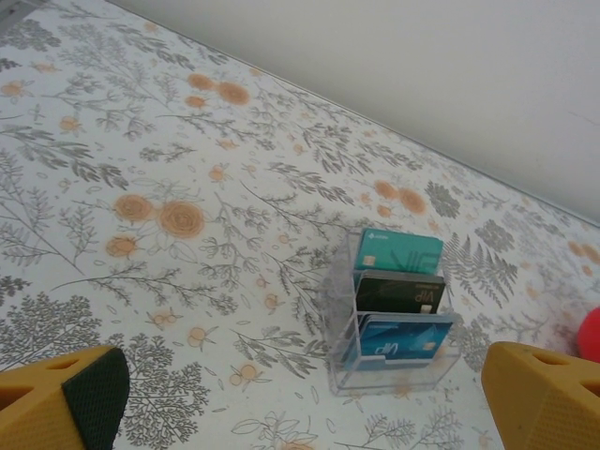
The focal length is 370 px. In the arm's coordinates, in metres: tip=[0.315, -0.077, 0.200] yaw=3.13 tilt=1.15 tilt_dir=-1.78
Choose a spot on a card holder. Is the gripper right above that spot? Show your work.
Card holder: pixel (351, 366)
Where the gripper would land: below the image
Error right in the image ≈ 0.115 m
Error up in the image ≈ 0.061 m
Image right, in the arm's axes = (cos(yaw), sin(yaw)) = (cos(3.13), sin(3.13)) = (-1.000, 0.012)
Image up, in the arm's axes = (-sin(yaw), cos(yaw)) = (-0.012, -1.000)
Move = error right × image right + error up × image up = 0.115 × (-1.000, 0.012) + 0.061 × (-0.012, -1.000) = (-0.116, -0.060) m
Goal = tip + move = (0.315, -0.077) + (-0.116, -0.060) = (0.199, -0.137) m
Length of the move = √((-0.116)² + (-0.060)²) = 0.131 m
Lined up (within 0.02 m)? 0.131 ≥ 0.02, so no
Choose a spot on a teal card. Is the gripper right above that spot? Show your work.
Teal card: pixel (384, 250)
Where the gripper would land: below the image
Error right in the image ≈ 0.133 m
Error up in the image ≈ 0.149 m
Image right, in the arm's axes = (cos(yaw), sin(yaw)) = (cos(3.13), sin(3.13)) = (-1.000, 0.012)
Image up, in the arm's axes = (-sin(yaw), cos(yaw)) = (-0.012, -1.000)
Move = error right × image right + error up × image up = 0.133 × (-1.000, 0.012) + 0.149 × (-0.012, -1.000) = (-0.135, -0.147) m
Goal = tip + move = (0.315, -0.077) + (-0.135, -0.147) = (0.180, -0.224) m
Length of the move = √((-0.135)² + (-0.147)²) = 0.200 m
Lined up (within 0.02 m)? 0.200 ≥ 0.02, so no
